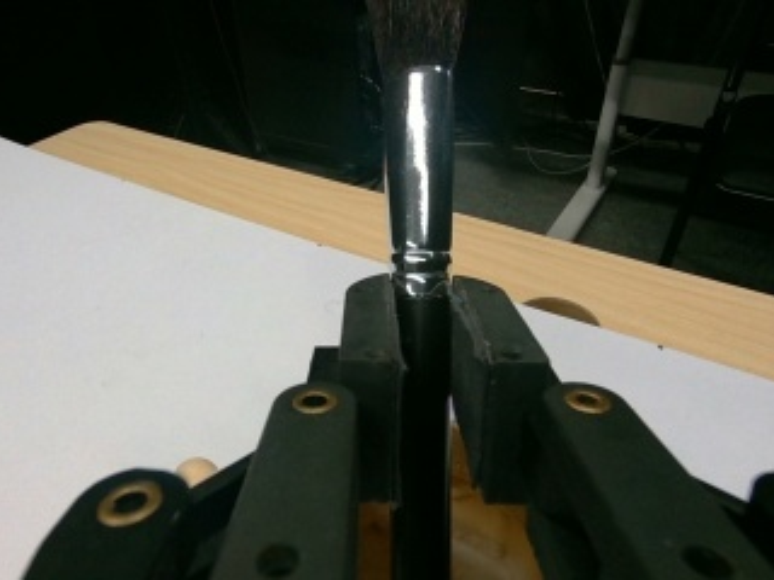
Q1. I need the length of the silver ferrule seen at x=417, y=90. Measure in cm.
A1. The estimated length of the silver ferrule seen at x=417, y=90 is 3.7 centimetres.

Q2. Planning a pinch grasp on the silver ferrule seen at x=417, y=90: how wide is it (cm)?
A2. A gripper closing on the silver ferrule seen at x=417, y=90 needs an opening of about 1.1 centimetres.

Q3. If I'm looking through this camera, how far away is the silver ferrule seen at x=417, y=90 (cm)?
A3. The silver ferrule seen at x=417, y=90 sits 8.6 centimetres from the camera.

